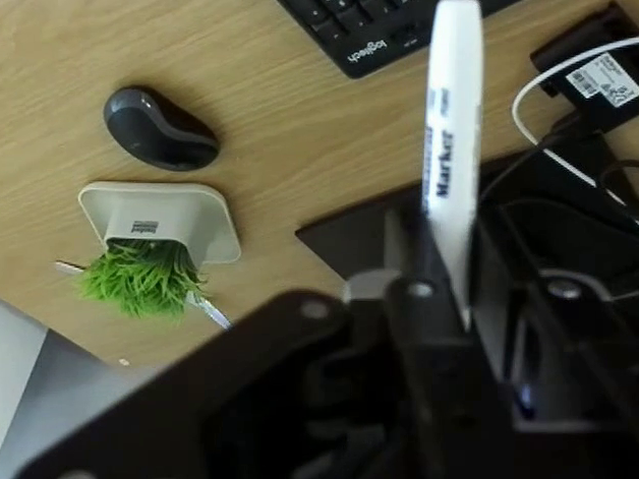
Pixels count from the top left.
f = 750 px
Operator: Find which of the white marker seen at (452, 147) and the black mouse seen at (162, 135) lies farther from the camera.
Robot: the black mouse
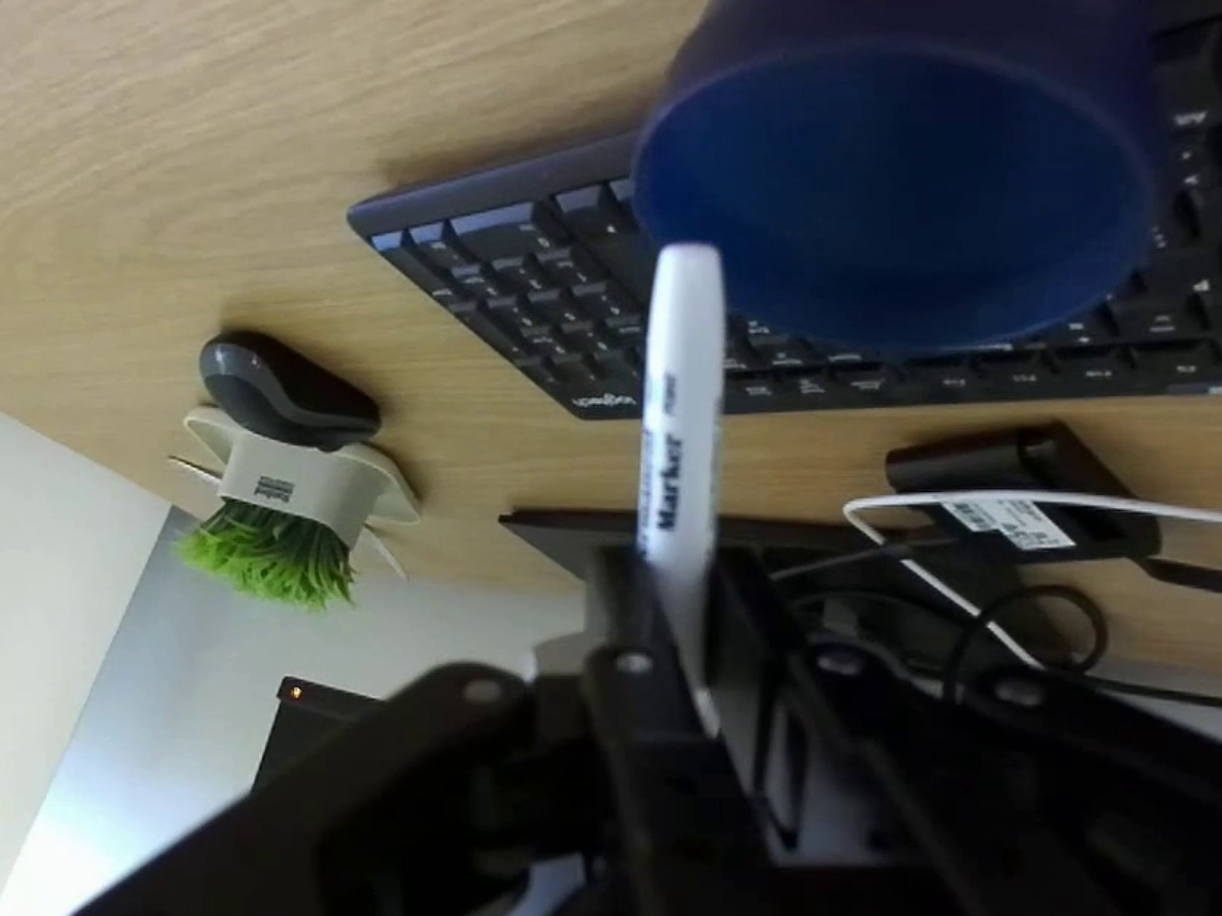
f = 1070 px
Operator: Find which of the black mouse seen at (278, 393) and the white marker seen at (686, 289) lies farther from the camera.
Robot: the black mouse
